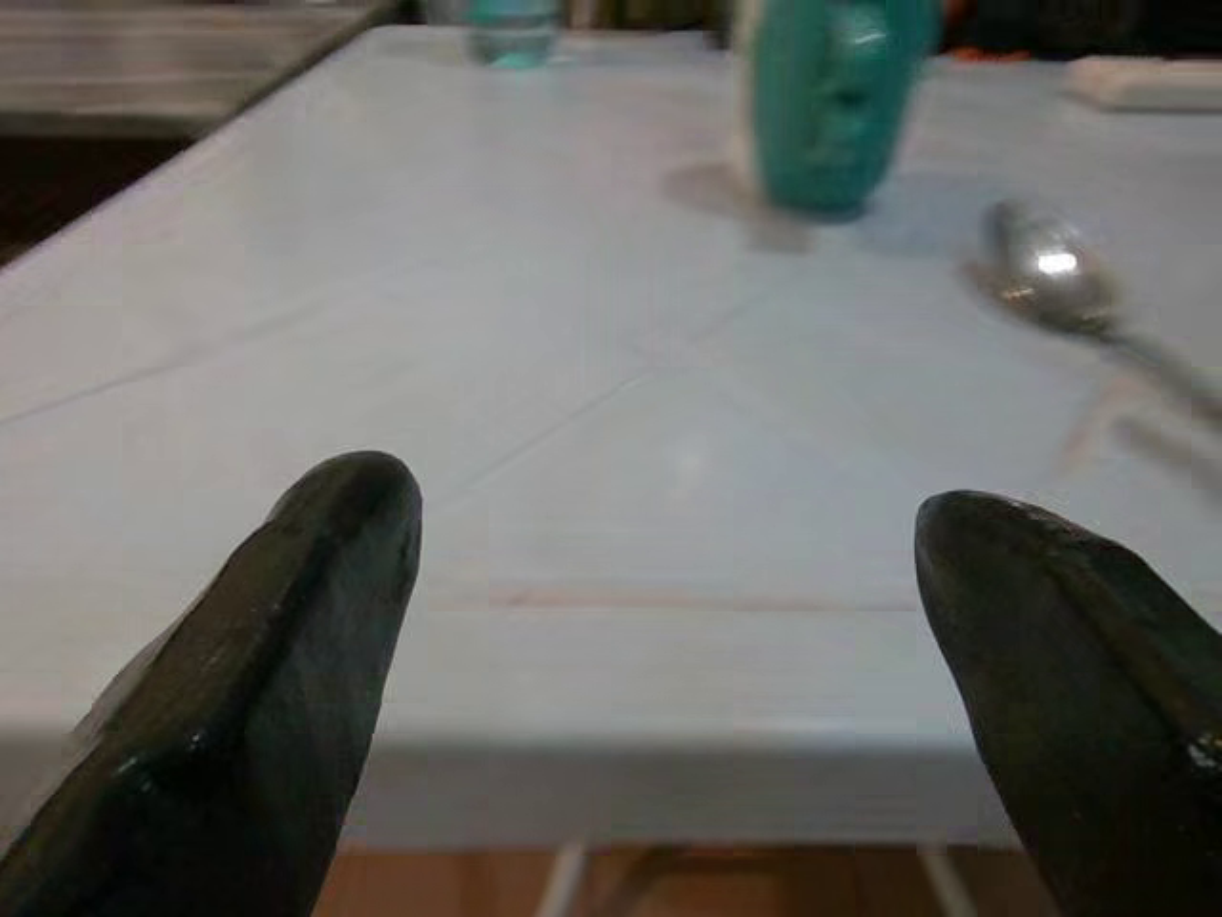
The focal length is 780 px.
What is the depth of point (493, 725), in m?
0.143
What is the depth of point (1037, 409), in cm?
22.4
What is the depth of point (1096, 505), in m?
0.191
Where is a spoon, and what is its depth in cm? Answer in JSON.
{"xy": [1051, 281], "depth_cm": 27.0}
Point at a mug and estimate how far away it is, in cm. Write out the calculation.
Pixel: (829, 67)
Edge pixels: (741, 106), (905, 106)
Size in the image = 905 - 741 = 164 px
Actual size ≈ 6.7 cm
Depth = focal length · actual size / size in the image = 780 · 6.7 / 164 = 31.9 cm
